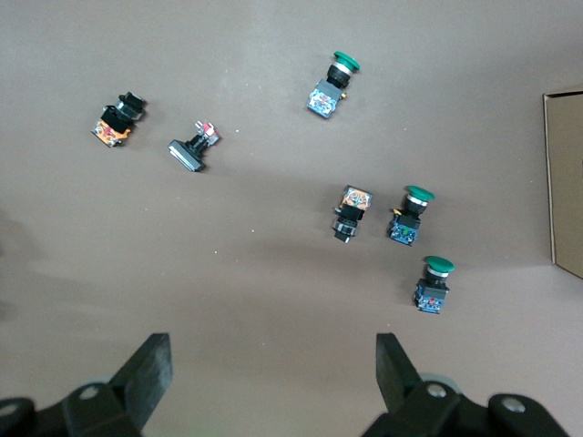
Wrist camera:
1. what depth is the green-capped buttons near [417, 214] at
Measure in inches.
19.0 inches.
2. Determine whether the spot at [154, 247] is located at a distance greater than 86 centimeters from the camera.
No.
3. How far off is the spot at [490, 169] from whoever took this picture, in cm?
48.6 centimeters.
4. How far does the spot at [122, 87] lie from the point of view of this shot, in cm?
48.5 centimeters.
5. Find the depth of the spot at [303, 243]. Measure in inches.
20.7 inches.
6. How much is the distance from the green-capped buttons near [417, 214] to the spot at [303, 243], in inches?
6.6 inches.
